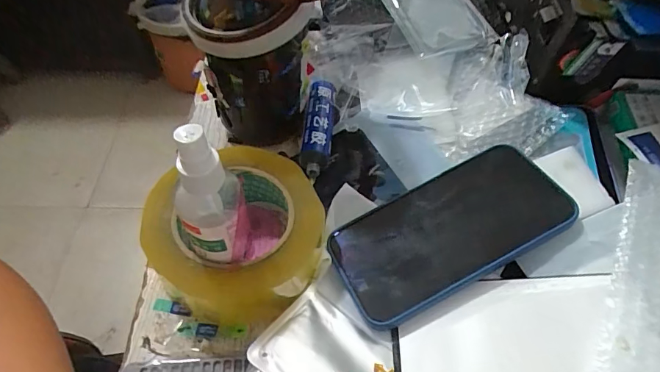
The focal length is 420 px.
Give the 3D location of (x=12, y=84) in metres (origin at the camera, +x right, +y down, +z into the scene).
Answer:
(-1.045, -0.333, 1.381)

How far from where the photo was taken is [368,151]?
360 mm

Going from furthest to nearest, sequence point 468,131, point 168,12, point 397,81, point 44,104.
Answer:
point 44,104, point 168,12, point 397,81, point 468,131

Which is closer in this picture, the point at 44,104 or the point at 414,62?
the point at 414,62

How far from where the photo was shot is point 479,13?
425 millimetres

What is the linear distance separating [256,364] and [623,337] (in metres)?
0.204

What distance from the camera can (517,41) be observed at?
1.309 ft

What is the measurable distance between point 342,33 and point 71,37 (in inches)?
54.01

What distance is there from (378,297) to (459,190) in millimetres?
101

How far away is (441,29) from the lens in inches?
16.41

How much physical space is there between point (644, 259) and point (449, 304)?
11.8cm

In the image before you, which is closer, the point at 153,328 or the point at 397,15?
the point at 153,328

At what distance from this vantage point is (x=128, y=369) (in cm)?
26.4

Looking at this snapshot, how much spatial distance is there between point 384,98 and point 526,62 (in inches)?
5.26

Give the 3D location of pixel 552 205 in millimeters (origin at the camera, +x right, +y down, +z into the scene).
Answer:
(150, 13, 284)

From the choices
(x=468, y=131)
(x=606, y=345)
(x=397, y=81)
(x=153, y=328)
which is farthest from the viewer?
(x=397, y=81)

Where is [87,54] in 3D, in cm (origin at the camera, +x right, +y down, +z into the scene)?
(-83.5, -45.1, 144.1)

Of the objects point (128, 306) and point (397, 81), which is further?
point (128, 306)

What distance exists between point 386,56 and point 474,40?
8.6 centimetres

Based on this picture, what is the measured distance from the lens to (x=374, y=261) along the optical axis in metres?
0.293

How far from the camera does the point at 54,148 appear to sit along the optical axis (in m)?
1.319

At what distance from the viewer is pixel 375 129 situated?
37.4 centimetres

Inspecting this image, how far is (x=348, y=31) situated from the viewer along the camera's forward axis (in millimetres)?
412
